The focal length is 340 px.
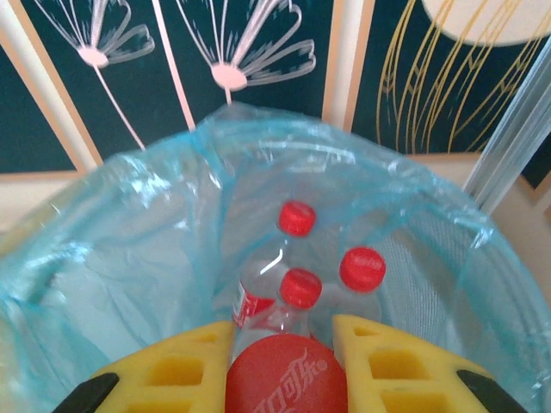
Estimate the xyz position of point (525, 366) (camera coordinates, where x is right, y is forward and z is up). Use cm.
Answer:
(12.2, 16.4, -7.6)

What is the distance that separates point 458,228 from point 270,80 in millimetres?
283

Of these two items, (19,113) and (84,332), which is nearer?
(84,332)

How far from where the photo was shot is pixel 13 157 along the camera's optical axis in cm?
46.6

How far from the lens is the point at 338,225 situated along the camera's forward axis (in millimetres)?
274

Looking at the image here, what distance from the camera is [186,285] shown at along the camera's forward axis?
25.5cm

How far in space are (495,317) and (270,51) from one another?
331mm

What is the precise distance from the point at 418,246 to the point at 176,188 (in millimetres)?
174

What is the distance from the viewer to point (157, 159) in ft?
0.74

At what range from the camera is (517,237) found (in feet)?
1.61

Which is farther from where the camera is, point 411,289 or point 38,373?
point 411,289

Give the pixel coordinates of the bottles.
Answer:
[269, 292]

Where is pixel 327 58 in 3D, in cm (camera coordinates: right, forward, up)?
(6.0, 38.9, 17.4)

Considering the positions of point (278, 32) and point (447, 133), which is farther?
point (447, 133)

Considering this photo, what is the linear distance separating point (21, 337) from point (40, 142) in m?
0.40

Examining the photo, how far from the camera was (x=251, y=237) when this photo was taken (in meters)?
0.30

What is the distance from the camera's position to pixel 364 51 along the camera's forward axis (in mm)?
384

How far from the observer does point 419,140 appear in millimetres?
486
